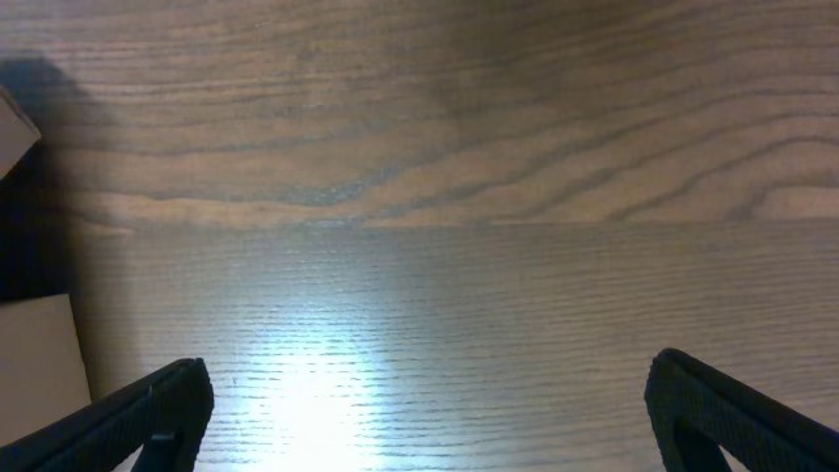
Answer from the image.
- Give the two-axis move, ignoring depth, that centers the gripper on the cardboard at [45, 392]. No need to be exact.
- 8 inches left; 4 inches down
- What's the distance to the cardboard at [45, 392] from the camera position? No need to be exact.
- 9 inches
